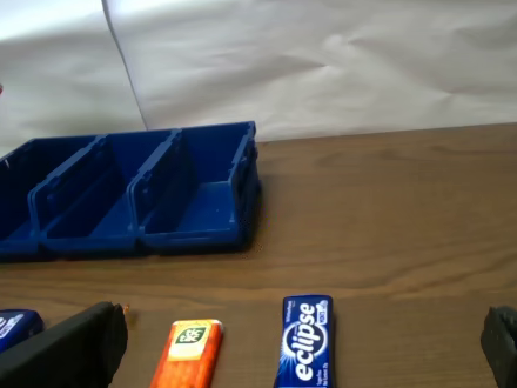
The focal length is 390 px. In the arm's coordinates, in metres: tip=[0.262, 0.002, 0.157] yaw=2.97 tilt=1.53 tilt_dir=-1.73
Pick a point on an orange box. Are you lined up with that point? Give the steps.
Orange box: pixel (186, 367)
Going straight down, the gripper lands: below the image
Error right in the image ≈ -0.103 m
Error up in the image ≈ 0.092 m
Image right, in the arm's axes = (cos(yaw), sin(yaw)) = (cos(2.97), sin(2.97)) = (-0.985, 0.171)
Image up, in the arm's axes = (-sin(yaw), cos(yaw)) = (-0.171, -0.985)
Move = error right · image right + error up · image up = -0.103 · (-0.985, 0.171) + 0.092 · (-0.171, -0.985) = (0.086, -0.108) m
New position = tip + move = (0.262, 0.002) + (0.086, -0.108) = (0.348, -0.106) m
Distance to move = √(0.086² + (-0.108)²) = 0.138 m
Lined up (within 0.02 m)? 0.138 ≥ 0.02, so no
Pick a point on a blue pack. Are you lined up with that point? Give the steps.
Blue pack: pixel (306, 359)
Going straight down, the gripper lands: below the image
Error right in the image ≈ -0.019 m
Error up in the image ≈ 0.090 m
Image right, in the arm's axes = (cos(yaw), sin(yaw)) = (cos(2.97), sin(2.97)) = (-0.985, 0.171)
Image up, in the arm's axes = (-sin(yaw), cos(yaw)) = (-0.171, -0.985)
Move = error right · image right + error up · image up = -0.019 · (-0.985, 0.171) + 0.090 · (-0.171, -0.985) = (0.003, -0.092) m
New position = tip + move = (0.262, 0.002) + (0.003, -0.092) = (0.265, -0.090) m
Distance to move = √(0.003² + (-0.092)²) = 0.092 m
Lined up (within 0.02 m)? 0.092 ≥ 0.02, so no
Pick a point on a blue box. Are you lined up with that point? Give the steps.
Blue box: pixel (139, 191)
Going straight down, the gripper lands: below the image
Error right in the image ≈ -0.182 m
Error up in the image ≈ 0.246 m
Image right, in the arm's axes = (cos(yaw), sin(yaw)) = (cos(2.97), sin(2.97)) = (-0.985, 0.171)
Image up, in the arm's axes = (-sin(yaw), cos(yaw)) = (-0.171, -0.985)
Move = error right · image right + error up · image up = -0.182 · (-0.985, 0.171) + 0.246 · (-0.171, -0.985) = (0.137, -0.273) m
New position = tip + move = (0.262, 0.002) + (0.137, -0.273) = (0.399, -0.271) m
Distance to move = √(0.137² + (-0.273)²) = 0.305 m
Lined up (within 0.02 m)? 0.305 ≥ 0.02, so no
